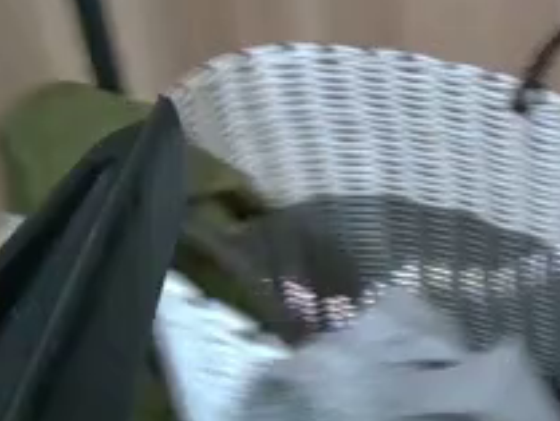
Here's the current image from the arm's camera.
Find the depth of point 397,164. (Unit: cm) The camera is 72.8 centimeters from point 397,164.
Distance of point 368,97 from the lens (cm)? Looks like 71.2 centimeters.
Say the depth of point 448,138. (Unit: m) Its depth is about 0.697 meters.
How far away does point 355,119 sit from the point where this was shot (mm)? About 723 millimeters.
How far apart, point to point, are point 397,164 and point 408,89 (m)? 0.068 meters
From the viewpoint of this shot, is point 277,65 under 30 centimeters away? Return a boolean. False
